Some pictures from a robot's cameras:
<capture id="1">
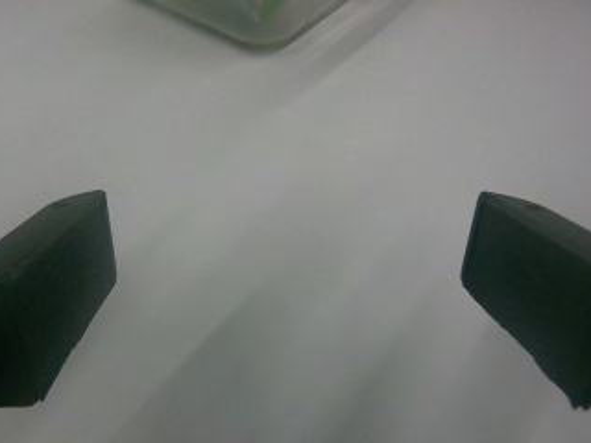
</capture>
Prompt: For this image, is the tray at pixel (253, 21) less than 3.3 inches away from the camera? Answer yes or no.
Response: No

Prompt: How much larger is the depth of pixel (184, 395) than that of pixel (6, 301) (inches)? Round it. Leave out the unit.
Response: 2

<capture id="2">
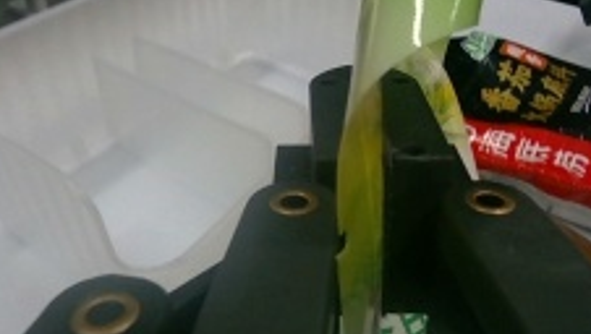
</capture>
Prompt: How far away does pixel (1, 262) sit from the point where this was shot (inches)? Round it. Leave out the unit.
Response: 11

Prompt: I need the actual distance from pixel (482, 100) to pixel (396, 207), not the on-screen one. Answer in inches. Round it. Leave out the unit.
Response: 12

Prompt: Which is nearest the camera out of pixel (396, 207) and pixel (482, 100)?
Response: pixel (396, 207)

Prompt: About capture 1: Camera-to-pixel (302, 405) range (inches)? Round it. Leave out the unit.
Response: 4

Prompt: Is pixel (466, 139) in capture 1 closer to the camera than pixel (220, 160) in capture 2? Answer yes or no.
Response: Yes

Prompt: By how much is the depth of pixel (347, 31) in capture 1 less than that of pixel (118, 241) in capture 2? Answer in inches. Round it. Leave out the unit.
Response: 3

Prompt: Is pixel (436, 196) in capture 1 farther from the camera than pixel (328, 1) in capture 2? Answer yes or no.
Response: No

